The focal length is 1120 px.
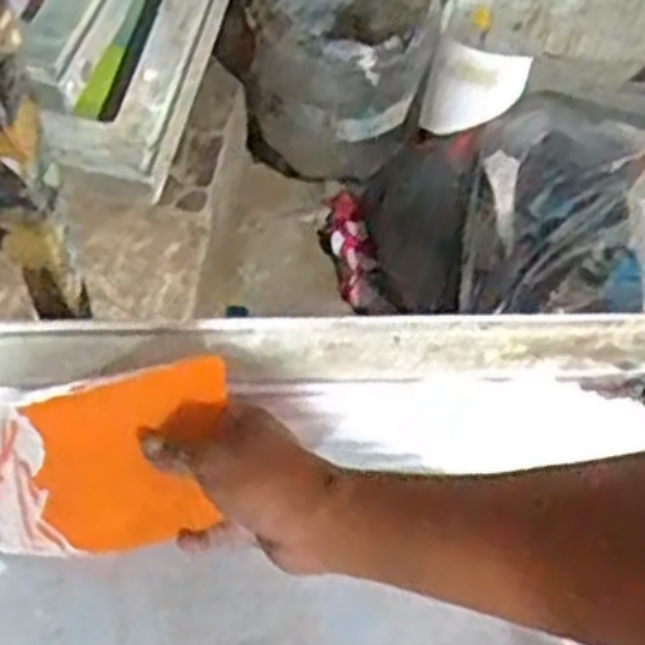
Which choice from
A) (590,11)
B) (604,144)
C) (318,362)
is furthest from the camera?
(590,11)

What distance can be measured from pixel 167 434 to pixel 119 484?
3.8cm

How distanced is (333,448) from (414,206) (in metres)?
0.79

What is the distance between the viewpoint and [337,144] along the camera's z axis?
1.49m

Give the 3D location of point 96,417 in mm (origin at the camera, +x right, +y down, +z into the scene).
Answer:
(-124, 53, 615)

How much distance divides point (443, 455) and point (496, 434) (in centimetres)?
3.4

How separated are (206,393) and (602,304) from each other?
715mm

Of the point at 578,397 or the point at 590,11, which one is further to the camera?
the point at 590,11

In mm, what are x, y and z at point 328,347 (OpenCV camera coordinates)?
(3, 15, 657)

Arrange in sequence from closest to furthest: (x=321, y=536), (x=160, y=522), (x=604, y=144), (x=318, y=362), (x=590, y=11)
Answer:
(x=321, y=536) → (x=160, y=522) → (x=318, y=362) → (x=604, y=144) → (x=590, y=11)

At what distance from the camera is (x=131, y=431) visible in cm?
60.9

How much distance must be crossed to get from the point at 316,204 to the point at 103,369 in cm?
96.6

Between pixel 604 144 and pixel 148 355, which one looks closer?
pixel 148 355

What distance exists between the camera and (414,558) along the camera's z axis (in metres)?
0.50

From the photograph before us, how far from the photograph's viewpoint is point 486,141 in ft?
4.65

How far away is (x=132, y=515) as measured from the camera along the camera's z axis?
1.952 feet

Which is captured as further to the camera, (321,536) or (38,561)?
(38,561)

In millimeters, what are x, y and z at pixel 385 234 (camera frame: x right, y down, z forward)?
(82, -116, 1468)

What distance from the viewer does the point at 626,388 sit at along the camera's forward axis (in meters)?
0.69

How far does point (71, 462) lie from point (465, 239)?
730 millimetres

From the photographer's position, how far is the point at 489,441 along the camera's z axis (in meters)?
0.66

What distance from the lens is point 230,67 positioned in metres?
1.49

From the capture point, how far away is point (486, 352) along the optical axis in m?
0.67
